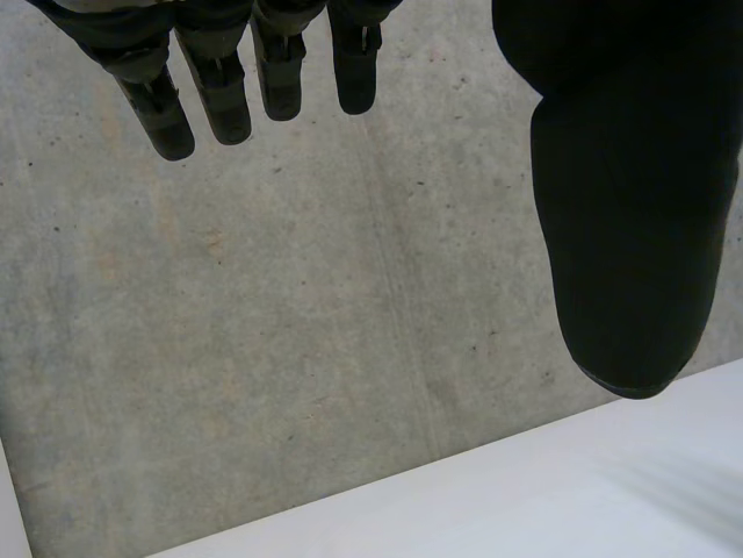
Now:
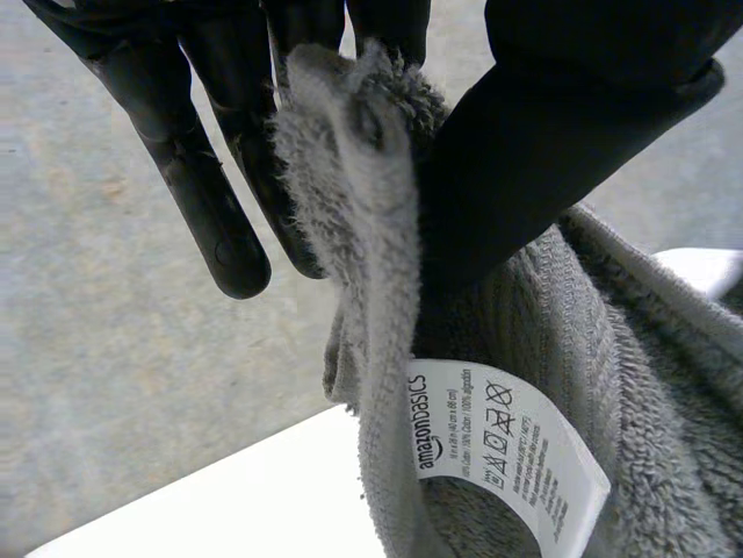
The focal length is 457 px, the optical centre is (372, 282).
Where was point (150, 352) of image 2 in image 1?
[218, 395]
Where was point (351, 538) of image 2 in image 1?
out of view
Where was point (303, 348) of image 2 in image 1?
[363, 411]
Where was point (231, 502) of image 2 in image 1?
out of view
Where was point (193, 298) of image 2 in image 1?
[265, 347]
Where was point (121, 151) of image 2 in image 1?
[223, 209]
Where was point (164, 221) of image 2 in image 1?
[250, 273]
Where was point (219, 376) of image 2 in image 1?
[279, 428]
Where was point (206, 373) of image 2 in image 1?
[266, 424]
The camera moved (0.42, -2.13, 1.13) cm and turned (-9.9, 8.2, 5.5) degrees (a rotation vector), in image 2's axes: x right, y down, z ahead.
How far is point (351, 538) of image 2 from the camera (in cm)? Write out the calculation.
Same point in image 1: out of view, so can't triangulate
Depth by eye ≈ 44.7 cm
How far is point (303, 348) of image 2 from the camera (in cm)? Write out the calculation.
Same point in image 1: (363, 411)
Lens distortion: small
Corrected for the turn = (363, 411) rotated by (9.9, -8.2, -5.5) degrees = (307, 333)
Parallax in y = 333 - 348 = -15 px
Pixels from centre = 333 - 282 = 51 px
Depth = (focal length × move down - pixels from centre × move ahead) / parallax = (457 × (-2.13) - 51 × 1.13) / (-15) = (-973.41 - 57.63) / (-15) = -1031.04 / (-15) = 68.7 cm
